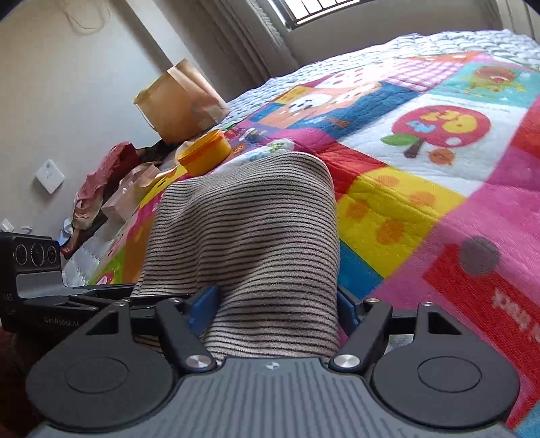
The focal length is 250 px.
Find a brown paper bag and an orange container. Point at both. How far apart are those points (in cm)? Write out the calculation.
Brown paper bag: pixel (179, 97), depth: about 89.3 cm
Orange container: pixel (206, 153), depth: about 50.8 cm
Offset across the image: about 45.4 cm
Depth offset = 89.3 - 50.8 = 38.5 cm
Straight-line distance = sqrt(offset across the image^2 + depth offset^2) = sqrt(45.4^2 + 38.5^2) = 59.5 cm
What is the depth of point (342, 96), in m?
0.46
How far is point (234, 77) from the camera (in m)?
2.02
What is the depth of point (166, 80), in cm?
82.8
